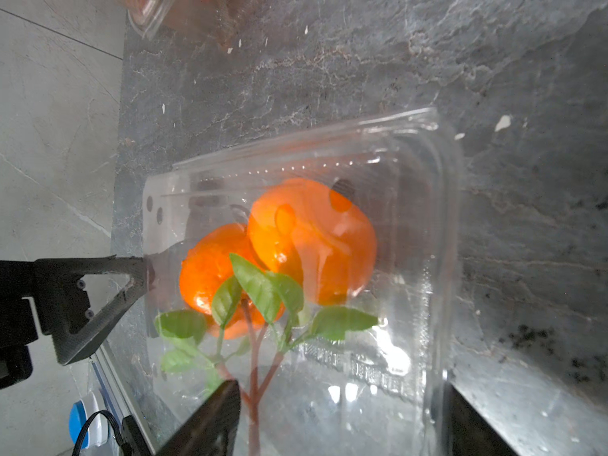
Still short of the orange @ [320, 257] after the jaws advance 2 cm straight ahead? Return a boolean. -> True
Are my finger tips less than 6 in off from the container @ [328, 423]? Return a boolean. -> True
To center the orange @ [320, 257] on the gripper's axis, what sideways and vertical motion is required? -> 0.9 cm to the left / 3.4 cm up
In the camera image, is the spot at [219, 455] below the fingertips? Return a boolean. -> True
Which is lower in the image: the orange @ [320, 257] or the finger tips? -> The finger tips
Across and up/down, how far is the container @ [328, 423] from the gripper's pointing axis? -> 0.8 cm to the left / 8.0 cm down
